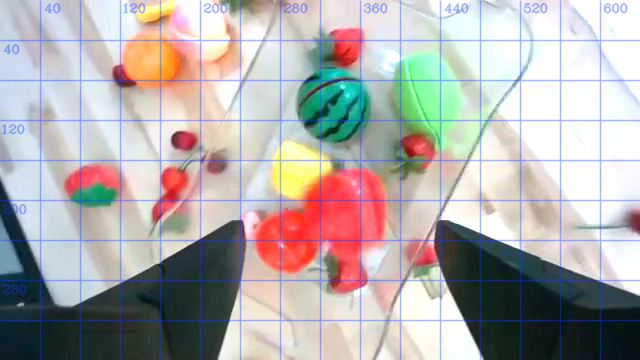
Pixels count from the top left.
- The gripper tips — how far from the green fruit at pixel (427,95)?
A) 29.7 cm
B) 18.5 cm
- B) 18.5 cm
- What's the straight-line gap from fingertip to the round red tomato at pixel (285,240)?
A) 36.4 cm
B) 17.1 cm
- B) 17.1 cm
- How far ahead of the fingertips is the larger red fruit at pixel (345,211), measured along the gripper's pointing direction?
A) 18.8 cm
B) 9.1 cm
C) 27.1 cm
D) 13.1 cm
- D) 13.1 cm
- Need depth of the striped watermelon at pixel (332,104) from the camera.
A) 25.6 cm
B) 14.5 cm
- A) 25.6 cm
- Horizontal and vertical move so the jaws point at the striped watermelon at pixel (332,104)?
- 0.0 cm left and 2.0 cm up
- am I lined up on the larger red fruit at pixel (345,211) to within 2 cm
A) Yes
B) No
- B) No
